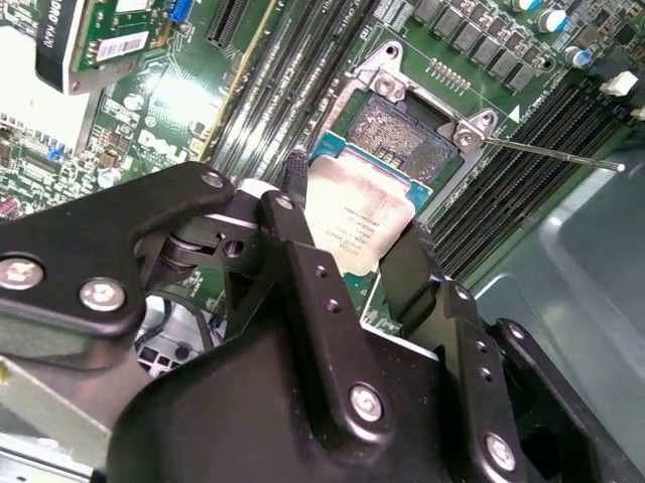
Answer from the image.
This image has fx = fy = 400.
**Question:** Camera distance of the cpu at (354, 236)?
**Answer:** 6.0 inches

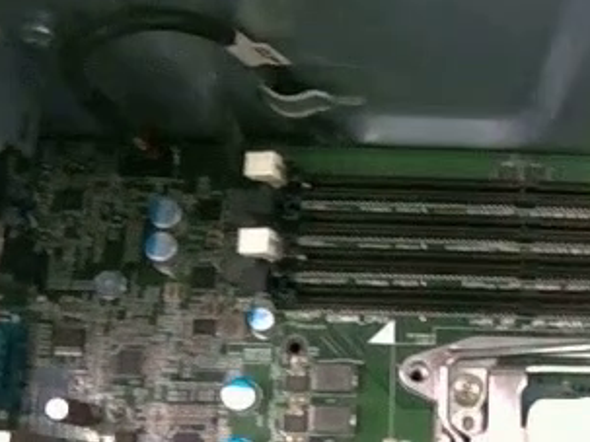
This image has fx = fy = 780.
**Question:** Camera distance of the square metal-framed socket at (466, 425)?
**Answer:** 7.4 inches

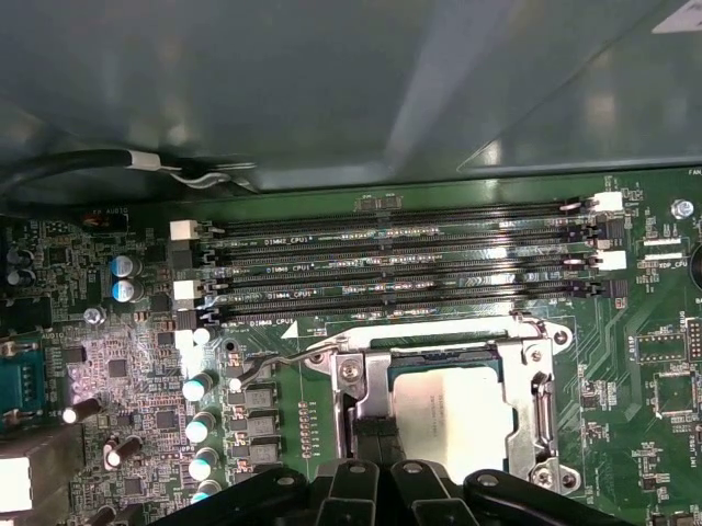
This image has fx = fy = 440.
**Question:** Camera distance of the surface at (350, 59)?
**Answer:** 2.9 inches

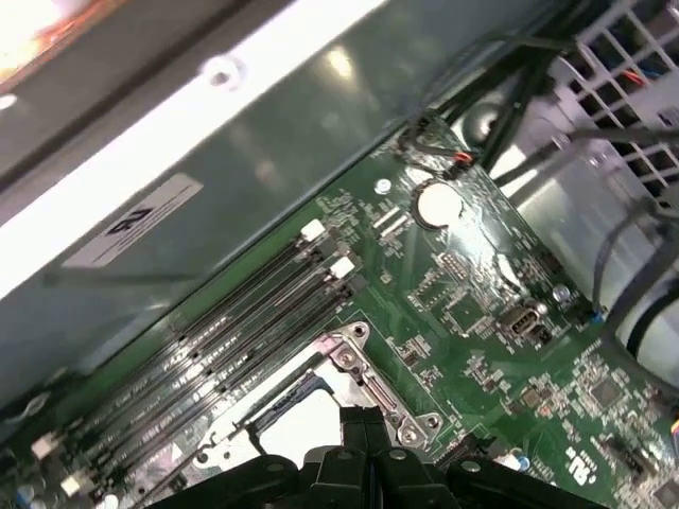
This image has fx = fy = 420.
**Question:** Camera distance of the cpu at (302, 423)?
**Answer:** 7.5 inches

